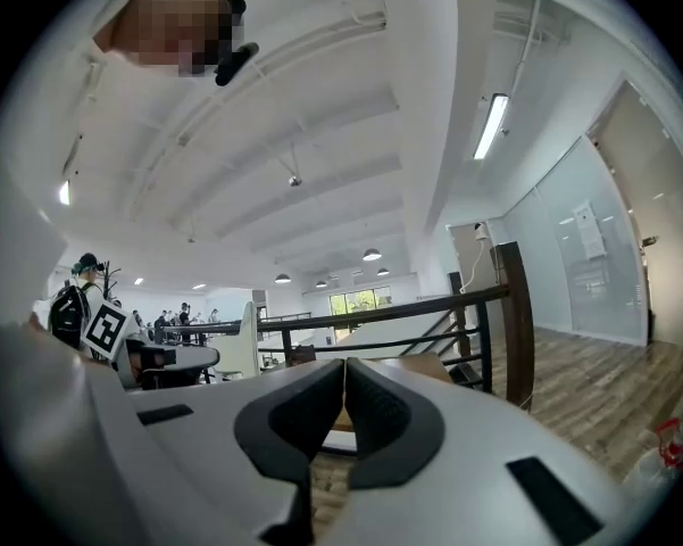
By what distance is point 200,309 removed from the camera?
510.4 cm

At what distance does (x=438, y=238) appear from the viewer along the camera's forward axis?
10.603 feet

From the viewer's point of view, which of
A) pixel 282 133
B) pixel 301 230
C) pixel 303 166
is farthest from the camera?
pixel 301 230

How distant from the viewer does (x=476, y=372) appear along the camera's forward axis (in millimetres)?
1537

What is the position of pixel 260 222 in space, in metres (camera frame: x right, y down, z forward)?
(-2.244, -1.406, 4.477)

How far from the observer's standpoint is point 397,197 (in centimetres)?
415.9

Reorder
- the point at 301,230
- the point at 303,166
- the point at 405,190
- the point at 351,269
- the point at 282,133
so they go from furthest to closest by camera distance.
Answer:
the point at 351,269, the point at 301,230, the point at 405,190, the point at 303,166, the point at 282,133

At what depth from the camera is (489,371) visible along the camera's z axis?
2.573 ft

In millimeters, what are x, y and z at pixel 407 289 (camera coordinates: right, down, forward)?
(2339, 583, 5845)

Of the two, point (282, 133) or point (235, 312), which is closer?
point (282, 133)

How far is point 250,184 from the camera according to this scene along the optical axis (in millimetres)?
3175

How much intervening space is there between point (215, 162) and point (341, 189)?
8.625ft

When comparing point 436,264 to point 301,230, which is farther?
point 301,230

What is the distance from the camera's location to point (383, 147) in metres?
2.723

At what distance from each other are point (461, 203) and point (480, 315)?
3320 mm

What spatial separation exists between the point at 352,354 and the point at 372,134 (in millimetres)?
3603

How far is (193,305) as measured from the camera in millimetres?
5049

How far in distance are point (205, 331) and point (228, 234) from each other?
379.2 cm

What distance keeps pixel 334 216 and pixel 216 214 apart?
315.2cm

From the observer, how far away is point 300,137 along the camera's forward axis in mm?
2288

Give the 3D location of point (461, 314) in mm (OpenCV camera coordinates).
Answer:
(1636, 563, 2006)

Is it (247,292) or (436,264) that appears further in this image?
(247,292)

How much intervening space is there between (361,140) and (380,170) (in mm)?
823
